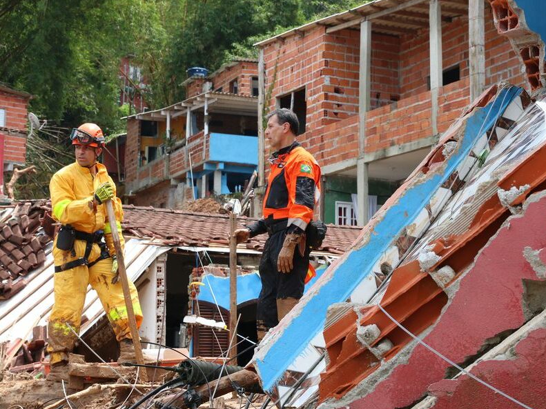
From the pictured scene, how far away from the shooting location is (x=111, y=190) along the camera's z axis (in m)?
7.58

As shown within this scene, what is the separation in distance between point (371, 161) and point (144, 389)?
590 inches

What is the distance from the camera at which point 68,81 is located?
34.6 metres

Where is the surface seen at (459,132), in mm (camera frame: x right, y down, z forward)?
(1286, -495, 6192)

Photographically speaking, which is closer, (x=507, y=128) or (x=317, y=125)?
(x=507, y=128)

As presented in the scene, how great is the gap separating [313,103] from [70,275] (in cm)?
1508

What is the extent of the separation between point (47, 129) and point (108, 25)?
5.08m

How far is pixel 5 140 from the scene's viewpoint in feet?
102

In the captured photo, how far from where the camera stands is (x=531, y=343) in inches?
149

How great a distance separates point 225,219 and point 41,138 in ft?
70.3

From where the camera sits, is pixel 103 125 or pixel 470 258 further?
pixel 103 125

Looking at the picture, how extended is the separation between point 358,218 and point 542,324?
1703 cm

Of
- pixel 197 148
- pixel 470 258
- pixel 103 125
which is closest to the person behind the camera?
pixel 470 258

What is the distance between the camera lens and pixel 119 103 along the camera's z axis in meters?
46.5

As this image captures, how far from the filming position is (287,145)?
693cm

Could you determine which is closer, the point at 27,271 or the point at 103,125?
the point at 27,271

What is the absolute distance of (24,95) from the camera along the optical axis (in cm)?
3244

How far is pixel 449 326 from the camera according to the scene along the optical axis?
13.3 ft

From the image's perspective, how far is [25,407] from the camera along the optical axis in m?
6.85

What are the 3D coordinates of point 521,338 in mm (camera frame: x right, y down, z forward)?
(1057, 570, 3804)

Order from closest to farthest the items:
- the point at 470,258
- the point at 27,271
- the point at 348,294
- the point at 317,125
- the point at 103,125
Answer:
the point at 470,258 → the point at 348,294 → the point at 27,271 → the point at 317,125 → the point at 103,125

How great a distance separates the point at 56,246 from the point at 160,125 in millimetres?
31738

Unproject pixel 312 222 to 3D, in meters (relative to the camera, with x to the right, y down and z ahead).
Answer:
(0.29, 0.13, 6.62)
